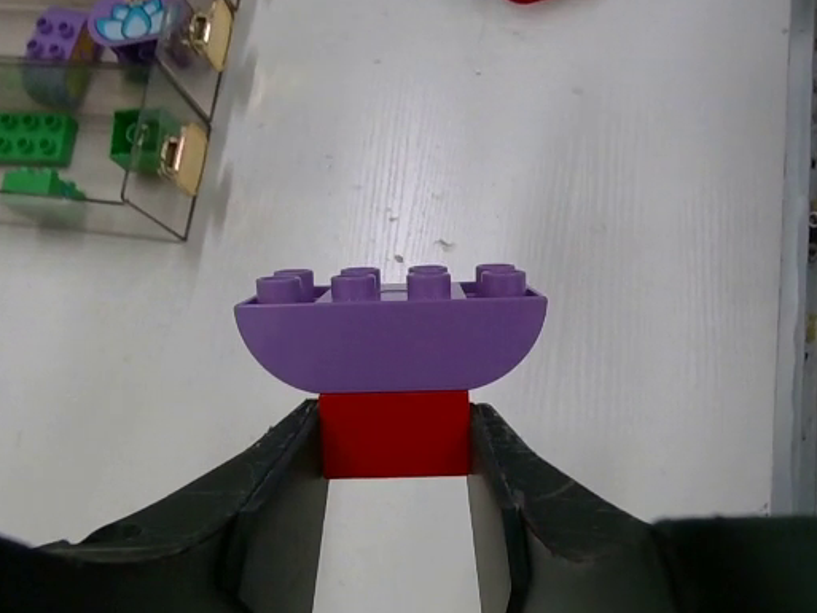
[request] If this image were shown on a transparent display and viewed from its front, is the purple lego seen at (427, 331) to the left or right of the green brick seen at (140, 132)?
[reply] right
[request] In standard image coordinates, is the x value of the green lego seen at (27, 139) greater than half the image width?
[reply] no
[request] If you tore the picture into two strips with a vertical tear separating the purple lego seen at (427, 331) from the green lego seen at (27, 139), which strip would the purple lego seen at (427, 331) be on, the right or left strip?
[reply] right
[request] Suppose we store range-from-camera for the green lego seen at (27, 139) and the purple lego seen at (427, 331). Which gets the maximum of the two ranges, the green lego seen at (27, 139) or the purple lego seen at (427, 331)?
[reply] the green lego
